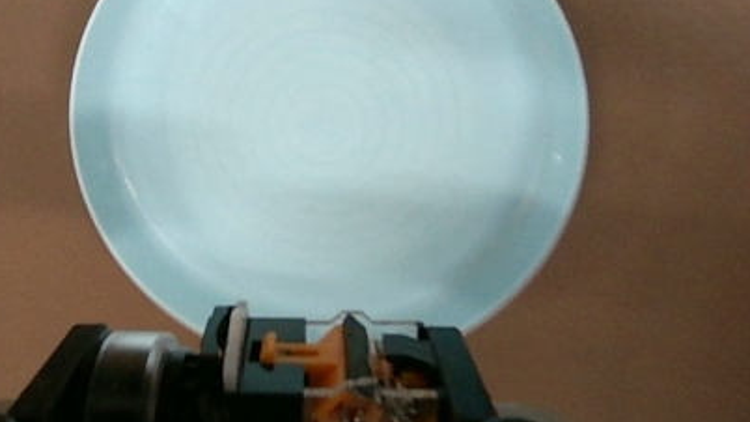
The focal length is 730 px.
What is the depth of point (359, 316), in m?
0.145
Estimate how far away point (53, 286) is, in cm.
30.3
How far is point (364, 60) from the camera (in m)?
0.266
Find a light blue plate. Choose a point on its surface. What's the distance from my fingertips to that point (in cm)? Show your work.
Where the fingertips would meet: pixel (264, 380), depth: about 16.4 cm
Light blue plate: pixel (331, 84), depth: about 26.9 cm
Ahead = object depth - fingertip depth = 26.9 - 16.4 = 10.5 cm
Right of the fingertips: about 1.8 cm
Down from the fingertips: about -7.0 cm
Distance = sqrt(ahead^2 + right^2 + down^2) = sqrt(10.5^2 + 1.8^2 + (-7.0)^2) = 12.7 cm
